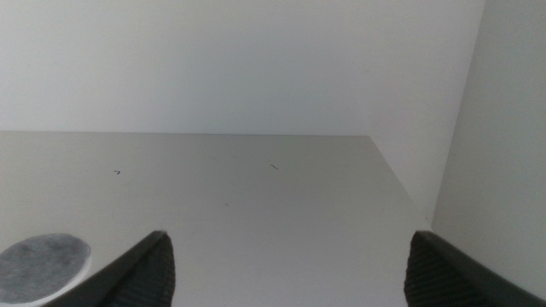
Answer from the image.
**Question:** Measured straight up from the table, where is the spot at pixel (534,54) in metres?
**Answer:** 0.170 m.

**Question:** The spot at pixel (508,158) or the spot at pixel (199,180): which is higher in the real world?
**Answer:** The spot at pixel (508,158).

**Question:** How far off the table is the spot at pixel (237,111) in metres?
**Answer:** 0.044 m.

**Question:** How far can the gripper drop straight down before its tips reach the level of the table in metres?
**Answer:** 0.173 m.

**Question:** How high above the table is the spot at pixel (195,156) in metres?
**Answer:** 0.000 m.

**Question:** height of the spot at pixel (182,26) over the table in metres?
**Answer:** 0.178 m.

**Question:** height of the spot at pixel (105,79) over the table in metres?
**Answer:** 0.094 m.

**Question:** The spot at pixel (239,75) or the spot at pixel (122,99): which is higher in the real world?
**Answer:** The spot at pixel (239,75).

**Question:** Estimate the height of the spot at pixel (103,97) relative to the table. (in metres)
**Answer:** 0.066 m.

